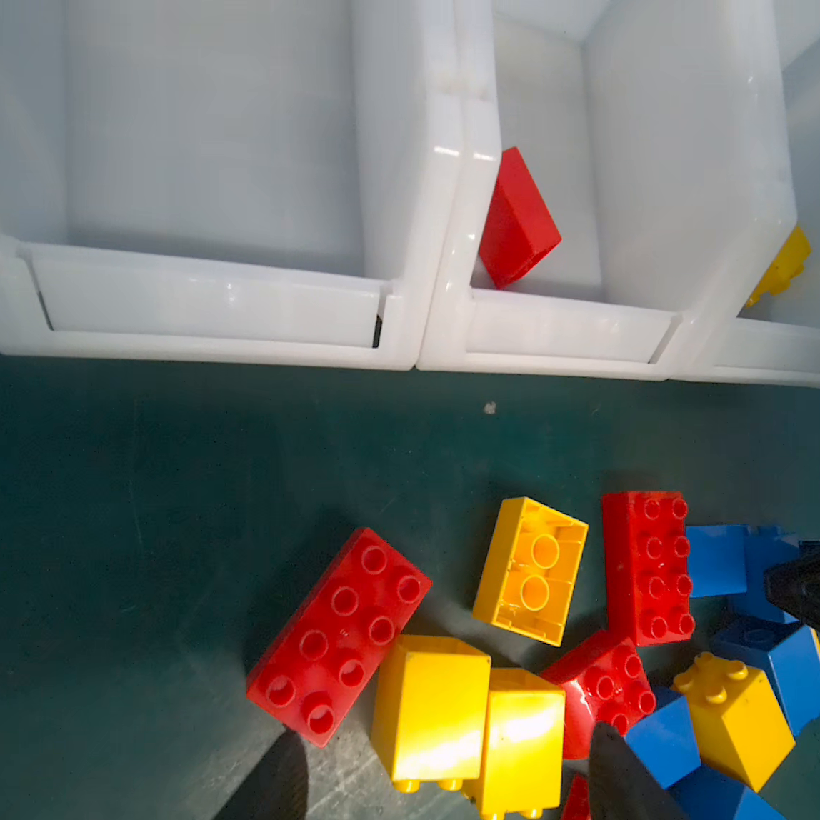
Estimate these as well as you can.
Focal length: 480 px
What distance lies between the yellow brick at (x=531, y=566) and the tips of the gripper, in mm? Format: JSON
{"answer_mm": 103}
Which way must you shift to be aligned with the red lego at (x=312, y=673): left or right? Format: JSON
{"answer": "left"}
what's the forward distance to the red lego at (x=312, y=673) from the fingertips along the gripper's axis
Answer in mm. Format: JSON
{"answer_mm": 51}
